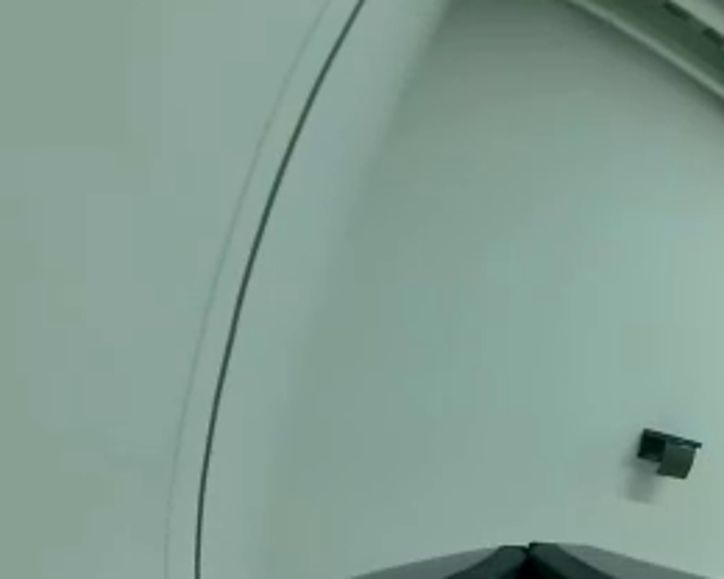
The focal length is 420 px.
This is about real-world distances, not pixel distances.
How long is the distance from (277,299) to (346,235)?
1.617 ft

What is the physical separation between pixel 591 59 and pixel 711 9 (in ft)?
1.56

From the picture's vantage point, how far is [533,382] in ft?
3.71

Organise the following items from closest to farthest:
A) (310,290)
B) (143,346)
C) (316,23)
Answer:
(143,346) → (316,23) → (310,290)

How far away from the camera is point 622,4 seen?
1.38 m

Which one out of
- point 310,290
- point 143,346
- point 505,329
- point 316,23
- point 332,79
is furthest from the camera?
point 505,329

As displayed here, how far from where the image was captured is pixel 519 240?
1199 mm

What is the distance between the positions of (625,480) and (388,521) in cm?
75.6

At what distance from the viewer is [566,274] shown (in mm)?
1177

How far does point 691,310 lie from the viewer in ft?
3.73

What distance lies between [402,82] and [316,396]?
34.74 inches

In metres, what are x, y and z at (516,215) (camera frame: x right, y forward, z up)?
(0.451, 1.211, 0.233)

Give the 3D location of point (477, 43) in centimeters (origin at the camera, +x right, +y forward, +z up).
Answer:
(33.3, 131.3, 84.8)

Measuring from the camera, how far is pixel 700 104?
1.27 m

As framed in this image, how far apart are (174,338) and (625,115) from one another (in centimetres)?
152.8

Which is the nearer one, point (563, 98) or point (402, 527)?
point (402, 527)

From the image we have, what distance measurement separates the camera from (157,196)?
338 mm

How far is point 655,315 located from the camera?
114.1cm

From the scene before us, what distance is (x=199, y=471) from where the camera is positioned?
0.58m

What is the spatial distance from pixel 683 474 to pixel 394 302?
1055 mm

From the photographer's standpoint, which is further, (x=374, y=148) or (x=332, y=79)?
(x=374, y=148)

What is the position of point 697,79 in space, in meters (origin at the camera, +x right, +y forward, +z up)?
(1.245, 1.239, 0.915)

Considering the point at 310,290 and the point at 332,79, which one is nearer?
the point at 332,79
